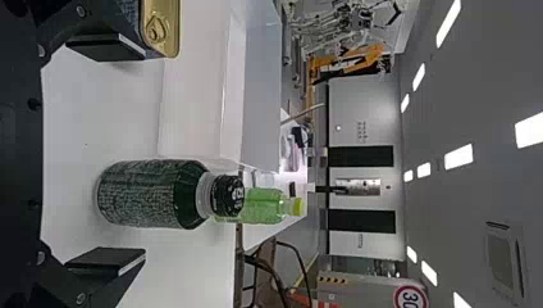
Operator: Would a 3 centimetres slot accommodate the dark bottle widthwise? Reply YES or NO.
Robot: NO
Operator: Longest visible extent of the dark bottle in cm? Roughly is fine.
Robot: 14 centimetres
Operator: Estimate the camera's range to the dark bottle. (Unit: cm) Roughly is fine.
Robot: 24 centimetres
